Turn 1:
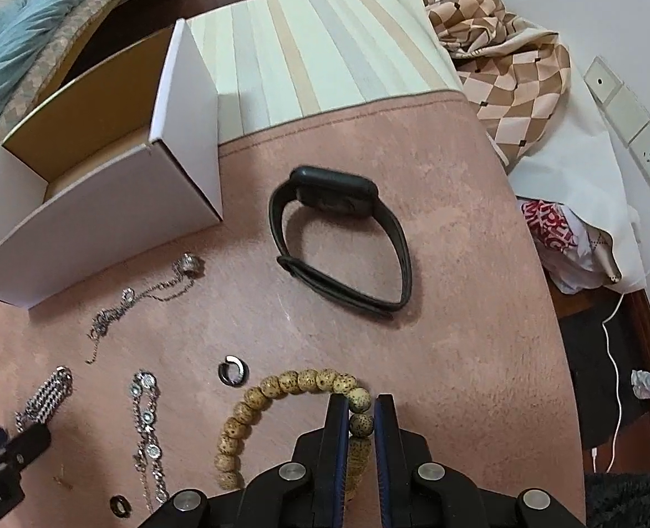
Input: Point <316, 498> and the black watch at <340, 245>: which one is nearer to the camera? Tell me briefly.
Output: Should be point <316, 498>.
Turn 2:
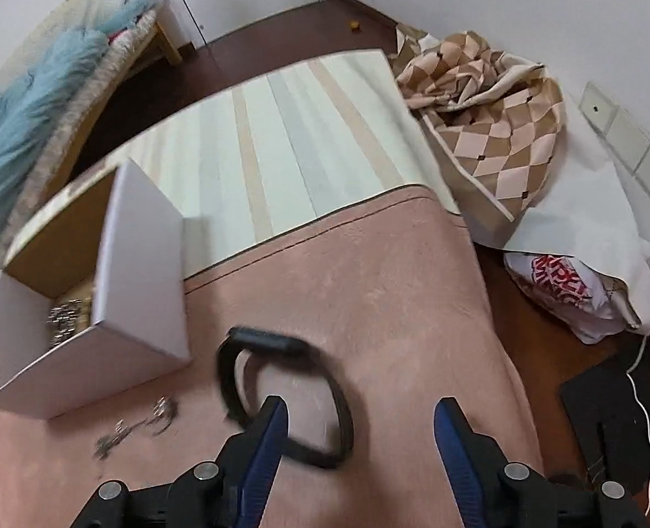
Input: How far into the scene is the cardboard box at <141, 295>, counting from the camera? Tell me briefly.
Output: Somewhere near 15.7 cm.
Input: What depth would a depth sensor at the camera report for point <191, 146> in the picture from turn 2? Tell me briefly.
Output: The camera is 29.7 cm from point <191, 146> in the picture from turn 2.
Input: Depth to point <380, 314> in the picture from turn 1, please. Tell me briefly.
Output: 15.0 cm from the camera.
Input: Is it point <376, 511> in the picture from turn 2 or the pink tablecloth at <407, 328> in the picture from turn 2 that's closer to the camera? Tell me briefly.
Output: Point <376, 511> in the picture from turn 2, I think.
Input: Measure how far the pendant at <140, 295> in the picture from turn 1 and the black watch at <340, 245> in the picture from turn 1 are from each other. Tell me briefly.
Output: My estimate is 11.3 cm.
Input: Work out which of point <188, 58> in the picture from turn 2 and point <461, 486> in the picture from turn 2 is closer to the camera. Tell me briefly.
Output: I'd say point <461, 486> in the picture from turn 2.
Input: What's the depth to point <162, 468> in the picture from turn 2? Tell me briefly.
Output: 15.3 cm, roughly.
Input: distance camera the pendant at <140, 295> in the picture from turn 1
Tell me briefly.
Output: Roughly 17.1 cm.
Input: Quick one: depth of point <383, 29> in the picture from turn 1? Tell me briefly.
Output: The camera is 23.6 cm from point <383, 29> in the picture from turn 1.
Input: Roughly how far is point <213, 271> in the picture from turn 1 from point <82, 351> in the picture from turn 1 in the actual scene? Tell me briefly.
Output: That's roughly 10.2 cm.
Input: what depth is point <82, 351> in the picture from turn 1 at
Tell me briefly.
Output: The camera is 16.5 cm from point <82, 351> in the picture from turn 1.
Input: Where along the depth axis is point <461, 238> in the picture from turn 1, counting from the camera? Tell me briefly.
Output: 15.9 cm.
